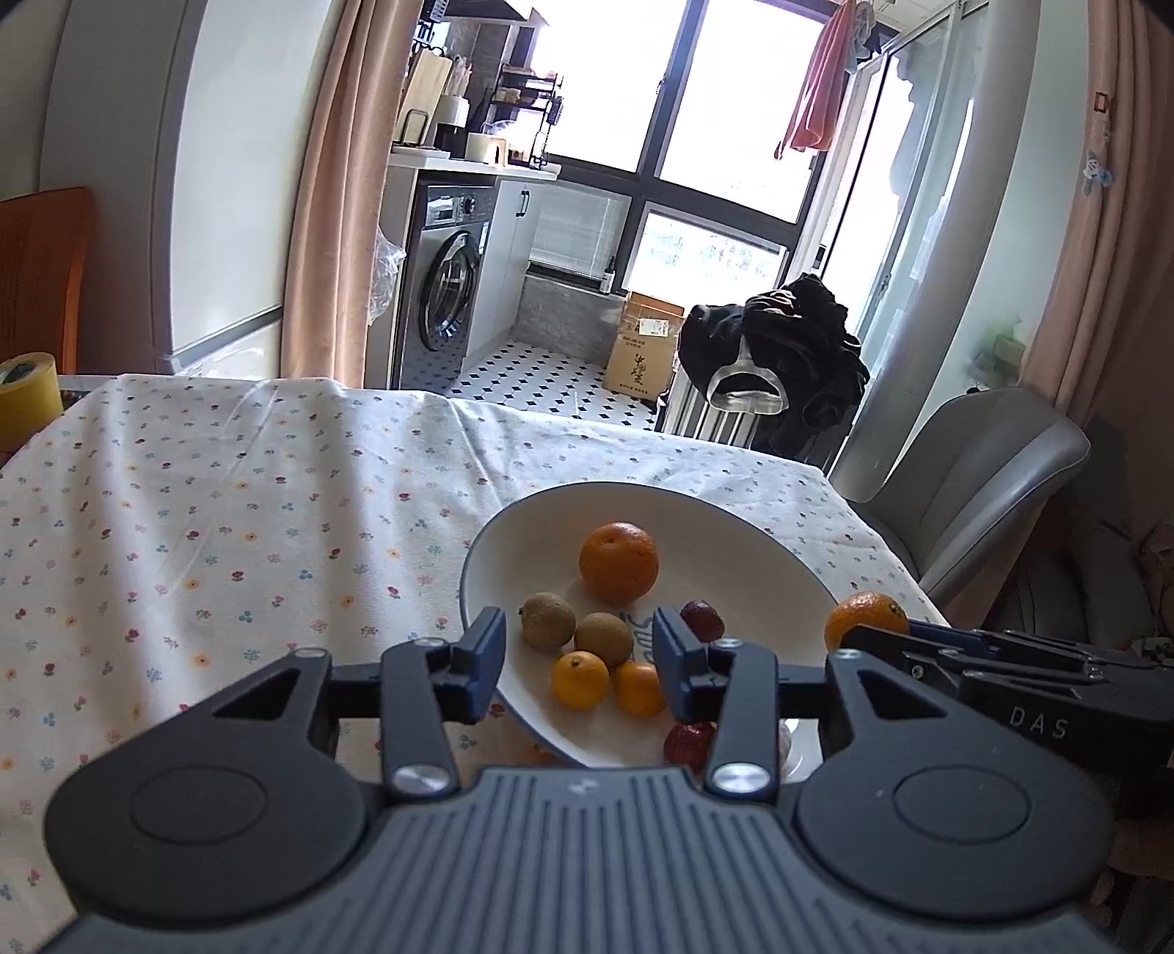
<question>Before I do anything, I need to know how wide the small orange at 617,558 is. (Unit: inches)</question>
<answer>About 1.6 in</answer>
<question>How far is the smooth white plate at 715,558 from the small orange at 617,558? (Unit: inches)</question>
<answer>About 3.1 in</answer>
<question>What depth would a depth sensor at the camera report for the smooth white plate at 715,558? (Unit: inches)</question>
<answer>About 12.6 in</answer>
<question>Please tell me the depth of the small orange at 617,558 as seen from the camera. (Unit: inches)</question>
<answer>About 10.8 in</answer>
